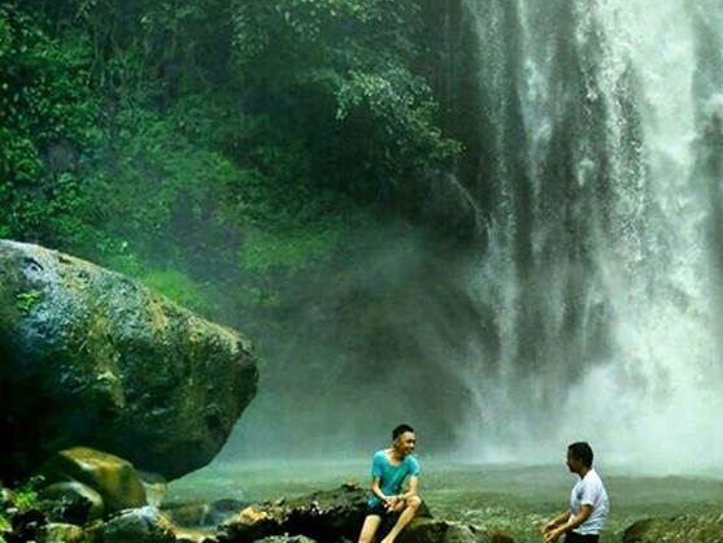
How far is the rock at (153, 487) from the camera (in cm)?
955.5
